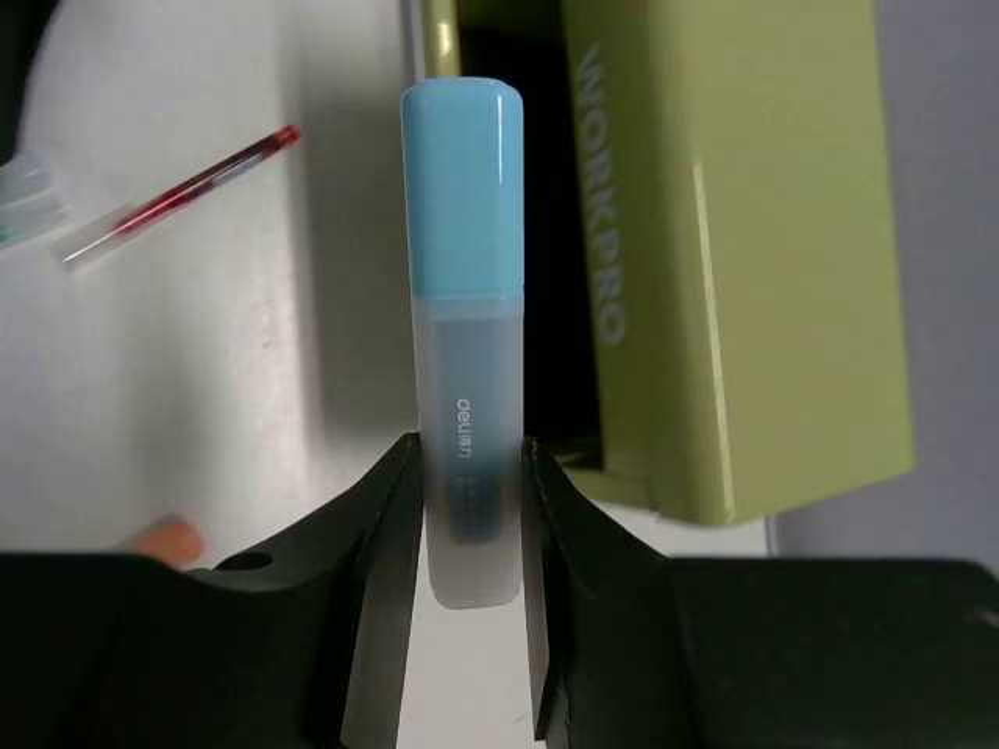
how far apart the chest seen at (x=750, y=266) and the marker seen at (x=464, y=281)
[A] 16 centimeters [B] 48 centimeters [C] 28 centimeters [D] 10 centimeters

A

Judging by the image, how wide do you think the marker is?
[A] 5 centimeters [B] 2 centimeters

B

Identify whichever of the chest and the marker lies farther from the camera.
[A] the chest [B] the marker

A

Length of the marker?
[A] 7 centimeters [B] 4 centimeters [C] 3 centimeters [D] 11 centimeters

D

